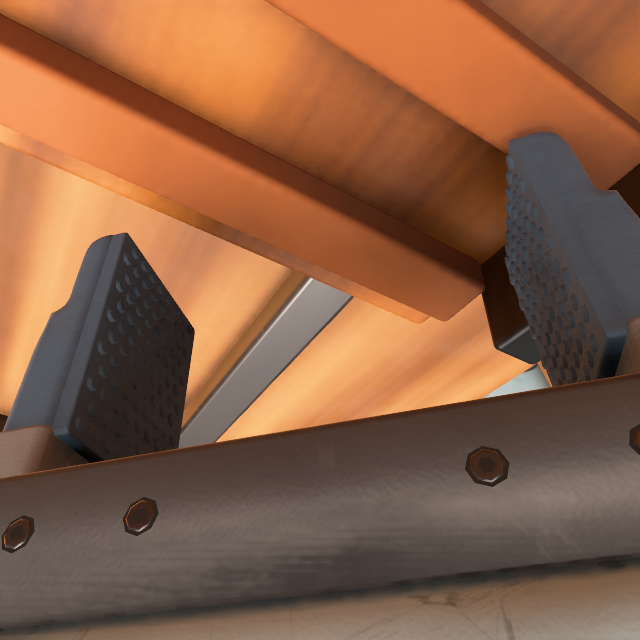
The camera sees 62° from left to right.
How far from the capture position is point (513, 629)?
50mm

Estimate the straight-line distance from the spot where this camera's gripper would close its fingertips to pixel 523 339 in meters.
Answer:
0.05

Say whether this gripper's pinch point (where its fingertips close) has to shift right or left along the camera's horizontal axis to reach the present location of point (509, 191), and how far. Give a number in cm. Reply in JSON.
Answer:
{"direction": "right", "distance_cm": 3.9}

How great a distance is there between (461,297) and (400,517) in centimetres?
9.7

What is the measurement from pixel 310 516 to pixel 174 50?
97 mm

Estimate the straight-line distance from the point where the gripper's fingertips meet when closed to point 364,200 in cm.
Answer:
1.9

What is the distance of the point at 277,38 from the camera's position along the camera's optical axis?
10.8 centimetres

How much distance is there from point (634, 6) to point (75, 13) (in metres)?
0.11

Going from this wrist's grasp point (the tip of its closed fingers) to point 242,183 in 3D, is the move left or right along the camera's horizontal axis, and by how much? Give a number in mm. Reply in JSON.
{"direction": "left", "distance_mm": 19}

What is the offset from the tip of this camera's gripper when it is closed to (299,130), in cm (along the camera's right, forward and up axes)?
(-0.6, -0.7, 2.7)

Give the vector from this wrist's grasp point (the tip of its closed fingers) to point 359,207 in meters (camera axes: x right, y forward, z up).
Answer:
(0.008, 0.004, 0.011)

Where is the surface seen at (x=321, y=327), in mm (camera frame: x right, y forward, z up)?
(1, 237, -3)

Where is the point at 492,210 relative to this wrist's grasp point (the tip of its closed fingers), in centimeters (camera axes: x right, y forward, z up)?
(4.3, 0.9, 1.1)

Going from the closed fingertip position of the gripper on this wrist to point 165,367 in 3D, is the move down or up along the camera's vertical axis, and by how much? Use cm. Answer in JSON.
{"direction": "down", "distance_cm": 2.9}

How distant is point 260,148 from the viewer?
0.413 feet

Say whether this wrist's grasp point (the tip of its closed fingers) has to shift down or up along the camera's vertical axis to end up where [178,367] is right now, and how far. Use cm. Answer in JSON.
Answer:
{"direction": "down", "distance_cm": 2.9}

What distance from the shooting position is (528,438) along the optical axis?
6.2cm

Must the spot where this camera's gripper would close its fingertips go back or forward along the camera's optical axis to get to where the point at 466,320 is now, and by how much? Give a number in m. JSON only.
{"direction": "forward", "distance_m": 0.128}

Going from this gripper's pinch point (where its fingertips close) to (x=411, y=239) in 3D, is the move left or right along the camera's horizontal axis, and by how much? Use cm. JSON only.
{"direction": "right", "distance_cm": 2.2}

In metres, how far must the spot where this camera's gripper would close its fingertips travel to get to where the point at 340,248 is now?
0.006
